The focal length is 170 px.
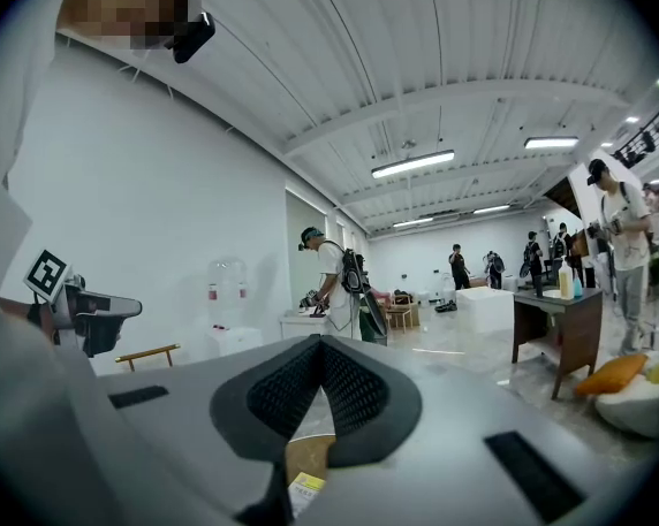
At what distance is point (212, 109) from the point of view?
1.095m

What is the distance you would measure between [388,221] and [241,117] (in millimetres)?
4288

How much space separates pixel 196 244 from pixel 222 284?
0.432 metres

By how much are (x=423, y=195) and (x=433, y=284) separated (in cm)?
258.8

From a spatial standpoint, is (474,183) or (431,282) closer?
(474,183)

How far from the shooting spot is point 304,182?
2.804 meters

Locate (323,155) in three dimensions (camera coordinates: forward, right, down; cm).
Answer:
(234.9, -8.7, -161.3)

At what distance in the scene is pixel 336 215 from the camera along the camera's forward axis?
3.964 meters

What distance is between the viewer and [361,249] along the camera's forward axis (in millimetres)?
4943

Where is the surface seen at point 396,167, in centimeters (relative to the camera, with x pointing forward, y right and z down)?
(219.5, 97.4, -134.8)

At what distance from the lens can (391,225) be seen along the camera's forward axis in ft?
15.611

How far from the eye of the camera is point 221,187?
134.8 cm

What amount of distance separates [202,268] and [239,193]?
83.5cm

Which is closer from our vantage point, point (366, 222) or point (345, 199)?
point (345, 199)

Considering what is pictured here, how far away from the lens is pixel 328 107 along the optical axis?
1.503m

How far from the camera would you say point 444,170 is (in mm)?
2790

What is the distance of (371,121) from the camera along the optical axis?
1516 mm

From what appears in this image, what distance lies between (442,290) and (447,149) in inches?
152.75

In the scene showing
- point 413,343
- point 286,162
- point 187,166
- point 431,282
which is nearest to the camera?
point 187,166

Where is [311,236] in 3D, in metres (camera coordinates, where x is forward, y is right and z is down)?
(1.671, -0.173, -0.258)

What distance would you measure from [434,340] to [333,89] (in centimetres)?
366.2

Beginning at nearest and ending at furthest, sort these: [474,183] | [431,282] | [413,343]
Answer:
1. [413,343]
2. [474,183]
3. [431,282]

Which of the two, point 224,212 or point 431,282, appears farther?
point 431,282
